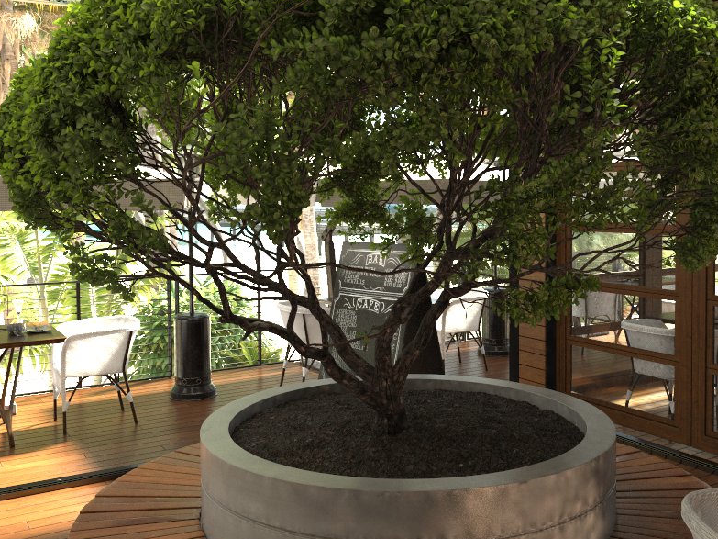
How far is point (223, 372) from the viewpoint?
8.20 meters

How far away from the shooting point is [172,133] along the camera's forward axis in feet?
12.5

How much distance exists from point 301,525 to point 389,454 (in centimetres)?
44

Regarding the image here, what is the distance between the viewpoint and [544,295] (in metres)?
2.11

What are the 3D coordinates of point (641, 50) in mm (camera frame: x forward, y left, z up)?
(2207, -786, 606)

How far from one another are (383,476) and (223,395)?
186 inches

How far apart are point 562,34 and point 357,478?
58.9 inches

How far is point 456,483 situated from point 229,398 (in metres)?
4.82

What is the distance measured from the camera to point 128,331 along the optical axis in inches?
246

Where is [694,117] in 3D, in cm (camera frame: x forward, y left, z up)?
(202, -85, 39)

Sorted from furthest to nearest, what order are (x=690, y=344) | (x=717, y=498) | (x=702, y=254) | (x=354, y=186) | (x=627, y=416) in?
1. (x=627, y=416)
2. (x=690, y=344)
3. (x=354, y=186)
4. (x=717, y=498)
5. (x=702, y=254)

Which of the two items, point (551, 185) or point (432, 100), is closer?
point (432, 100)

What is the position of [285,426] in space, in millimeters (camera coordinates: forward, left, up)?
(3279, 290, -621)

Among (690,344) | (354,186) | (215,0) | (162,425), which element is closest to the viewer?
(215,0)

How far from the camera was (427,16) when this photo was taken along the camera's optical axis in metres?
1.79

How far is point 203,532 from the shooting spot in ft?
10.1

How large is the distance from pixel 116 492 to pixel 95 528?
1.18 ft

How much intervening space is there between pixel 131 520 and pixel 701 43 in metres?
2.56

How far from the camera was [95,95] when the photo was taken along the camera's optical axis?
206cm

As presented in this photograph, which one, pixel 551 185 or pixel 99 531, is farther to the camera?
pixel 99 531

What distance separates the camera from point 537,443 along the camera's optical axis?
3018mm

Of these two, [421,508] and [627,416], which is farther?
[627,416]

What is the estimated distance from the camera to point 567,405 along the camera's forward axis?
3437 millimetres
